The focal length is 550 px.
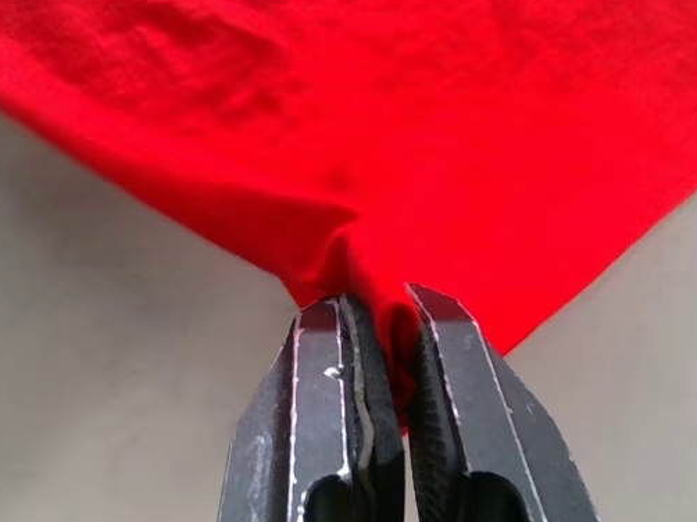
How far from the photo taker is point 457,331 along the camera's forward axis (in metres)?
0.074

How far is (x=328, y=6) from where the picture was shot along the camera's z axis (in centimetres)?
15.8

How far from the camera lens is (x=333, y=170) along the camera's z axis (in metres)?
0.143

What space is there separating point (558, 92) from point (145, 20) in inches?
5.08

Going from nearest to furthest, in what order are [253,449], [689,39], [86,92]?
1. [253,449]
2. [86,92]
3. [689,39]

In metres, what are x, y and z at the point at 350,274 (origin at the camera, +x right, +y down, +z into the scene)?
(0.000, 0.002, 0.095)

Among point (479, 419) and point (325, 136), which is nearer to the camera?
point (479, 419)

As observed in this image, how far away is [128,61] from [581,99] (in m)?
0.141

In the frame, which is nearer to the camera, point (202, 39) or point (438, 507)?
point (438, 507)

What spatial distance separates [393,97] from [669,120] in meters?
0.100

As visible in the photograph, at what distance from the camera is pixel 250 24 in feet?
0.489

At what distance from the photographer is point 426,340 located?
7.3 centimetres

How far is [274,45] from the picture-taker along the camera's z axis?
0.150 meters

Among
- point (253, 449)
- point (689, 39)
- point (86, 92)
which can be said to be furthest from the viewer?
point (689, 39)

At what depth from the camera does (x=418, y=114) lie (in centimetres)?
16.0

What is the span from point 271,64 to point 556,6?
0.331 ft

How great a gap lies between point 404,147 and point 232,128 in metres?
0.048

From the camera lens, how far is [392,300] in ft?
0.260

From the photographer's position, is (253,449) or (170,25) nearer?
(253,449)

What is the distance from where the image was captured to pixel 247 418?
6.5 centimetres

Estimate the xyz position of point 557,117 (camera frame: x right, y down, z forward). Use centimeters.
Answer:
(6.7, -4.6, 17.5)

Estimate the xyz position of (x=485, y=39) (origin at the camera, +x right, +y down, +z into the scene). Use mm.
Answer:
(43, -70, 171)
